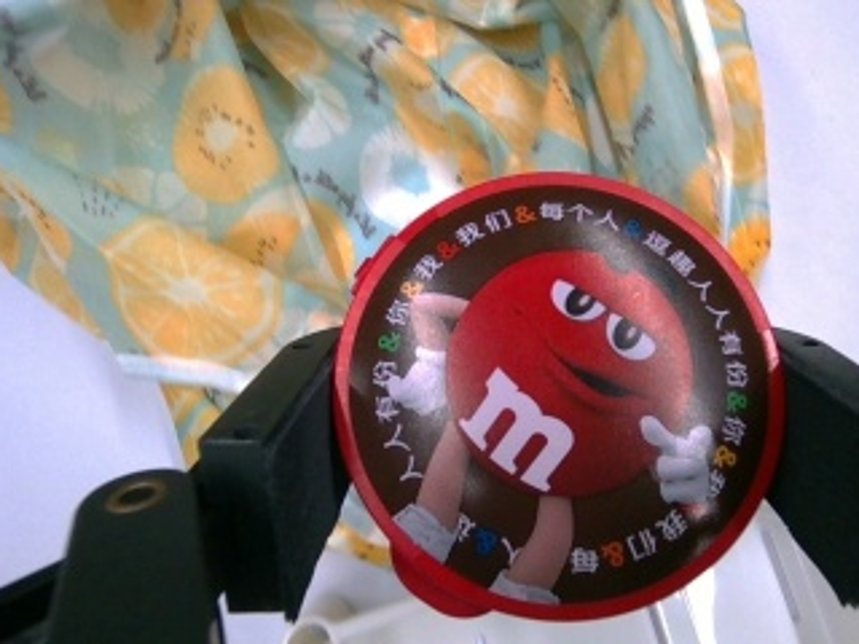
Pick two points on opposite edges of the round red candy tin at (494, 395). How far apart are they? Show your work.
Physical span ≈ 6.4 cm
Endpoints: (336, 395), (779, 395)
Span in pixels = 779 − 336 = 443 px
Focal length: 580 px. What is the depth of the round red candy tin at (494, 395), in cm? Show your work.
Depth = focal length × physical span ÷ span in pixels = 580 × 6.4 ÷ 443 = 8.4 cm
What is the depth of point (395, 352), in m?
0.08
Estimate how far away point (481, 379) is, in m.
0.08
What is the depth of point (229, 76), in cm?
20.0
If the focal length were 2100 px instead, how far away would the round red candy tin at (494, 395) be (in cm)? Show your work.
Depth = focal length × physical span ÷ span in pixels = 2100 × 6.4 ÷ 443 = 30.3 cm
